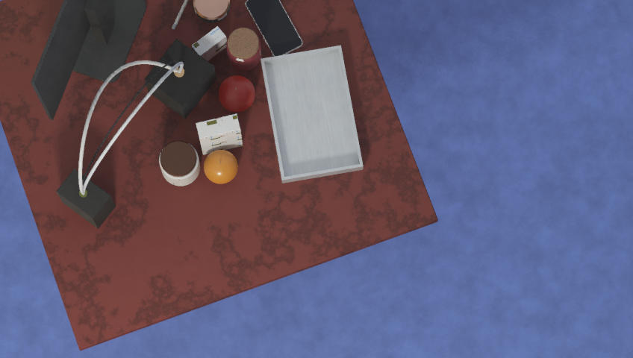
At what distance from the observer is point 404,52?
549.1 centimetres

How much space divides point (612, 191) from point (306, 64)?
106.8 cm

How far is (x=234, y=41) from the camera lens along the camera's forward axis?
4.677m

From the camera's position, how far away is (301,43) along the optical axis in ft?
15.678

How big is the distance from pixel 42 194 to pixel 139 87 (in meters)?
0.333

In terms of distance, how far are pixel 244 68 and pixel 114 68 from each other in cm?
30.1

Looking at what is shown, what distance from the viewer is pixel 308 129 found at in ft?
15.554

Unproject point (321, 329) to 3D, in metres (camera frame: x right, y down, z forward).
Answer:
(0.013, 0.389, 5.333)

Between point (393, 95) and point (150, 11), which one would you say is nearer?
point (150, 11)

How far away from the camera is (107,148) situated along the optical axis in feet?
14.446

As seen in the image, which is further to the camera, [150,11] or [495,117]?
[495,117]

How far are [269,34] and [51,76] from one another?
59.1cm

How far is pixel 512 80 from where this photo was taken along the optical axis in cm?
547.6

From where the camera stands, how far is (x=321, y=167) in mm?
4722

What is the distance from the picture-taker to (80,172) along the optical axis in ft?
14.594

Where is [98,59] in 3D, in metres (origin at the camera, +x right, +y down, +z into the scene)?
(-0.505, -0.277, 4.767)

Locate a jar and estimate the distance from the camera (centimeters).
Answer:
[243,49], 467.3 centimeters
